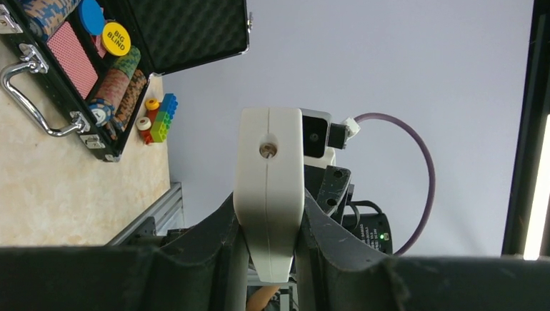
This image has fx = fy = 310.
extra camera distance the spot at pixel <181, 152> compared to the spot at pixel <192, 46>: 258 millimetres
the spot at pixel <127, 198> camera distance: 582 millimetres
the spot at pixel <334, 108> minus the spot at pixel <88, 31> depth: 404 millimetres
the spot at pixel <311, 80> z distance from camera: 815 millimetres
measured depth of the spot at pixel <217, 105>: 833 millimetres
3D distance between the spot at pixel <181, 152> and the spot at pixel <217, 105>: 170 millimetres
